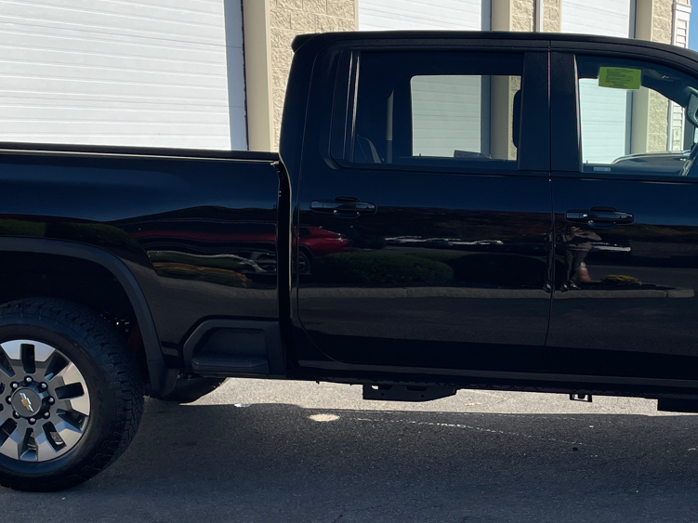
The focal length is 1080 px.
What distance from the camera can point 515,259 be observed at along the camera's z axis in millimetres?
4556

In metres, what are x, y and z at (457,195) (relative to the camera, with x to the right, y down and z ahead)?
(0.47, -0.28, 4.64)

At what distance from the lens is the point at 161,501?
5016 millimetres

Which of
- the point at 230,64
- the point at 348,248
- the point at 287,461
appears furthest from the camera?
the point at 230,64

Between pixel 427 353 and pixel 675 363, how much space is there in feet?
3.57

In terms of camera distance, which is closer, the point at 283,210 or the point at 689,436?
the point at 283,210

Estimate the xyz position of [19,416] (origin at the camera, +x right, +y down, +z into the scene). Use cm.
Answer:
(-147, 71, 507)

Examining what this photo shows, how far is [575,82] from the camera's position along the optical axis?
15.3 feet

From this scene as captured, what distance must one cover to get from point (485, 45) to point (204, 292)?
165cm

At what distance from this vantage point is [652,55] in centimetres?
459

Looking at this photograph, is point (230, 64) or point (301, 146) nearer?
point (301, 146)

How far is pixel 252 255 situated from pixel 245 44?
781cm

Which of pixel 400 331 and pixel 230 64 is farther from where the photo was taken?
pixel 230 64

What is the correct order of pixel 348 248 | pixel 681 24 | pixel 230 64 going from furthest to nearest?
pixel 681 24
pixel 230 64
pixel 348 248

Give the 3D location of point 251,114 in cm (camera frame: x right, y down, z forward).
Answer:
(-105, -161, 1232)

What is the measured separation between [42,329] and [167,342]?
0.54 meters

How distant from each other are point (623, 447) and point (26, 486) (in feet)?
9.82

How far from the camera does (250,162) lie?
4.90 meters

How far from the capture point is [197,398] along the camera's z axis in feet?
21.1

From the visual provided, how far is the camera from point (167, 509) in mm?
4898

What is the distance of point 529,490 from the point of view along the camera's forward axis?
5.01 meters

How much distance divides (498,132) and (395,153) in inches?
18.3

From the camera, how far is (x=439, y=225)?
463 cm
